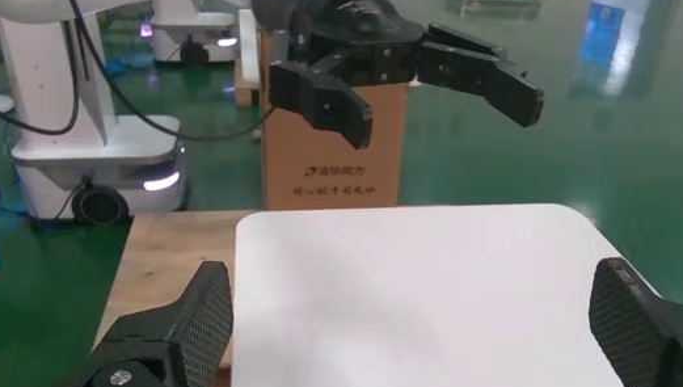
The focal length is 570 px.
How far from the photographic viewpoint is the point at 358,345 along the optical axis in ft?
2.28

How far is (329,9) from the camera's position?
382 mm

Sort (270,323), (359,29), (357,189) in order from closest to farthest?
(359,29), (270,323), (357,189)

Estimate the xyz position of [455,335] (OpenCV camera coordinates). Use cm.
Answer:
(14.5, 17.9, 70.1)

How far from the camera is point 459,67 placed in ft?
1.19

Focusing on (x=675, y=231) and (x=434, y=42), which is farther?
(x=675, y=231)

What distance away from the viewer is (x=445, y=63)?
0.36 metres

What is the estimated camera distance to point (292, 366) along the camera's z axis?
66.6cm

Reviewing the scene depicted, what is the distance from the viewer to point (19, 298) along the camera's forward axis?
81.95 inches

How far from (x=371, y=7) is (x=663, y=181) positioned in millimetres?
2869

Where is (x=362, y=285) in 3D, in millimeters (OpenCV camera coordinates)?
(31, 130, 800)

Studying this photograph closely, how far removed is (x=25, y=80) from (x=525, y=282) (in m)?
1.98

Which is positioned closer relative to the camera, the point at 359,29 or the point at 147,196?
the point at 359,29

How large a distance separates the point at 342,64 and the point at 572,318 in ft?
1.76

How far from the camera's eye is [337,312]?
2.459 ft

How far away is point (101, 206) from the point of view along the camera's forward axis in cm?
244.5

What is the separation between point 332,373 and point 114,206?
6.632 feet

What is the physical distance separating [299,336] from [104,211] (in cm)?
198.4

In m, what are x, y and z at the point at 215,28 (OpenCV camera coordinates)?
(-0.965, -1.273, 4.648)

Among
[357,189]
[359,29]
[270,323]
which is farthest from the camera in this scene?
[357,189]

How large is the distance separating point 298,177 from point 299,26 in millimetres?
1523

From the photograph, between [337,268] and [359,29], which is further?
[337,268]

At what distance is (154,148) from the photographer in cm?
245.8
